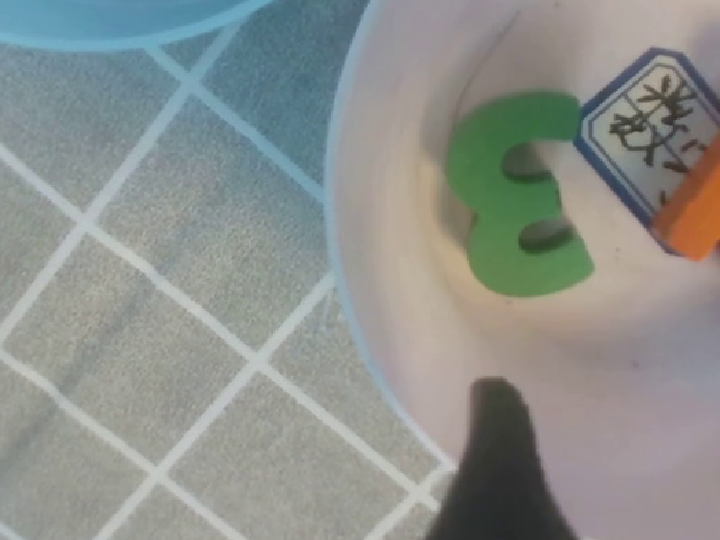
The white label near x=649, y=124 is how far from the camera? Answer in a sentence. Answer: It's about 162 mm away.
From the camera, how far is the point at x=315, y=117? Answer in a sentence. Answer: The depth is 173 mm.
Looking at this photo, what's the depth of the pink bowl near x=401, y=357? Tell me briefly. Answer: Roughly 142 mm.
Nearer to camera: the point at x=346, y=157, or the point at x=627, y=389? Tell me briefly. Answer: the point at x=346, y=157
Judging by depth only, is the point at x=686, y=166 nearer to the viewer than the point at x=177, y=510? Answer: yes
